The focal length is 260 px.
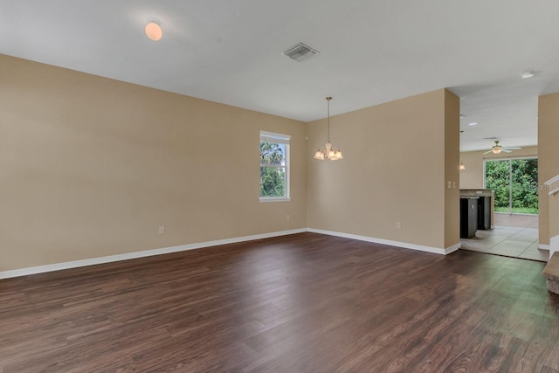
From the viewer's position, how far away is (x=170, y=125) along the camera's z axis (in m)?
4.71

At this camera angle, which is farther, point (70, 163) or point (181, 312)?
point (70, 163)

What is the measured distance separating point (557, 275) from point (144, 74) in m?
5.78

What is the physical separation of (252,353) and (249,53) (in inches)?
125

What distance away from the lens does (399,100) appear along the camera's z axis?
5.04 meters

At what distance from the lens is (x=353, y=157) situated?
19.3 feet

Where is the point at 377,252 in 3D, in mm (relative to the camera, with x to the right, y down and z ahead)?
(1723, 1164, 4633)

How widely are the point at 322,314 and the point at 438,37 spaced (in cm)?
316

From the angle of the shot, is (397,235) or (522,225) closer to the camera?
(397,235)

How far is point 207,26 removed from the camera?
2.73 meters

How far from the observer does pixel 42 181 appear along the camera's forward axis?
362 cm

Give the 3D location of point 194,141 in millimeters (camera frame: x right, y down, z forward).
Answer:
(-1605, -856, 4980)

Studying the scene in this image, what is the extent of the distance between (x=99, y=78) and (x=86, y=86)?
8.8 inches

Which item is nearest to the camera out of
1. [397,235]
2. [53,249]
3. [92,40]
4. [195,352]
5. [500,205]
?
[195,352]

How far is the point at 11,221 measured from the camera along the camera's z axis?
342cm

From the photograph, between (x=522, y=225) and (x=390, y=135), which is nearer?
(x=390, y=135)

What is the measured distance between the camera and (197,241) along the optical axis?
5.02 meters

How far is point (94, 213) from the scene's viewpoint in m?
3.99

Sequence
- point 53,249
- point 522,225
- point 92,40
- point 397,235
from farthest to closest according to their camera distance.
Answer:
point 522,225 > point 397,235 > point 53,249 > point 92,40

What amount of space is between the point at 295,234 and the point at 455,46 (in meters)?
4.67

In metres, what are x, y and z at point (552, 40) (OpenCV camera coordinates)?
(3.08, -1.65, 2.98)

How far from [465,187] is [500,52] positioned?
10055mm

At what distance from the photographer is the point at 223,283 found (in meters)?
3.21
